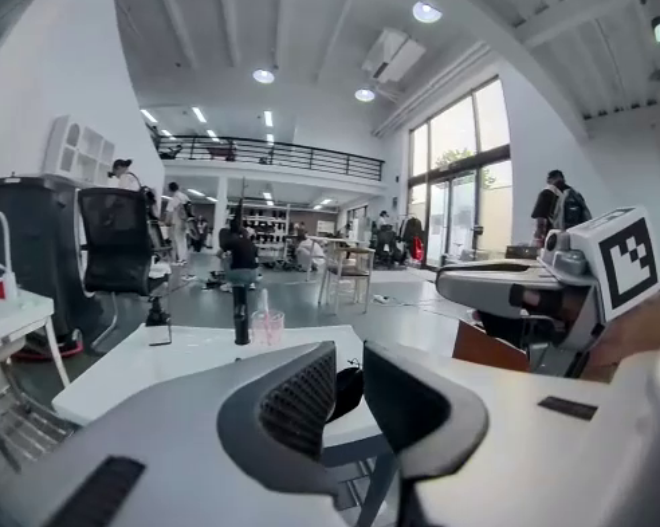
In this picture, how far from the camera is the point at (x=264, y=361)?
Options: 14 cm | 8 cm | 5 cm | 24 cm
8 cm
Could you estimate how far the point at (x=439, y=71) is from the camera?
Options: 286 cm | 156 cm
286 cm
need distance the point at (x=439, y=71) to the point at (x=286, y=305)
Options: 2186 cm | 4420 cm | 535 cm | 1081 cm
535 cm
